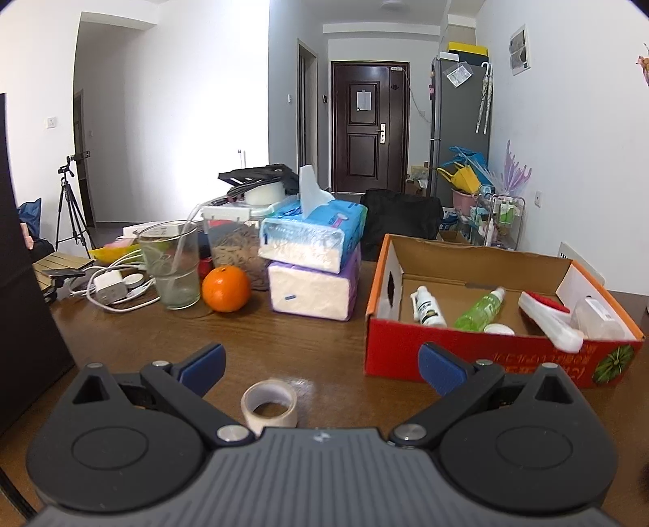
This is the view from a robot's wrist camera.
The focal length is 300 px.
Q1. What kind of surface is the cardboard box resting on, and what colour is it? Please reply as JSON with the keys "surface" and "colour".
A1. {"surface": "table", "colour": "brown"}

Q2. What distance is there between the surface at (x=450, y=236) and the red-topped white brush at (x=547, y=314) (mm)? Leave out the unit.
A2. 2097

Q3. Are the camera and the white spray bottle at (x=427, y=307) more than 800 mm apart? Answer yes or no.
A3. No.

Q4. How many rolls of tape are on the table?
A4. Just one.

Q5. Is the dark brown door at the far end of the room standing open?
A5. No, it's closed.

